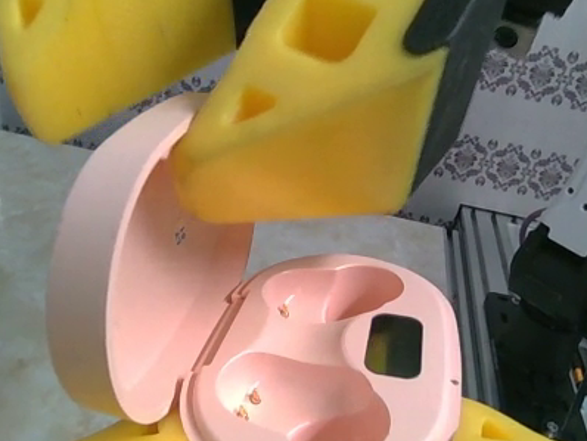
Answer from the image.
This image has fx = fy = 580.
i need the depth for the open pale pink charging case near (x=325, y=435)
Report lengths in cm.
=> Roughly 8.3 centimetres from the viewpoint.
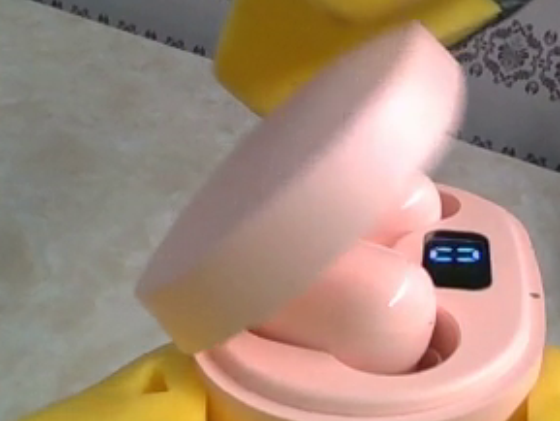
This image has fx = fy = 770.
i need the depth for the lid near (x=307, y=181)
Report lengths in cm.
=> Roughly 6.7 centimetres from the viewpoint.
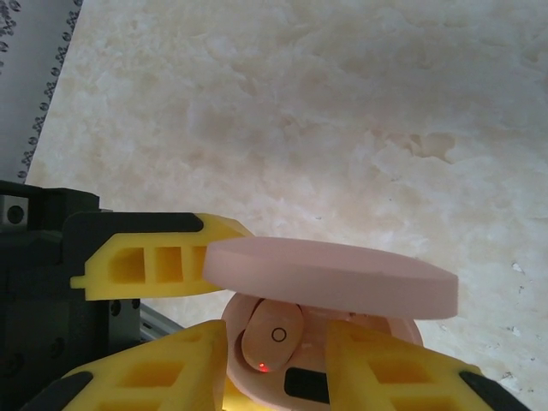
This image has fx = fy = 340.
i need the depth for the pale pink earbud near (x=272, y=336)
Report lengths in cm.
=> Roughly 9.5 centimetres from the viewpoint.
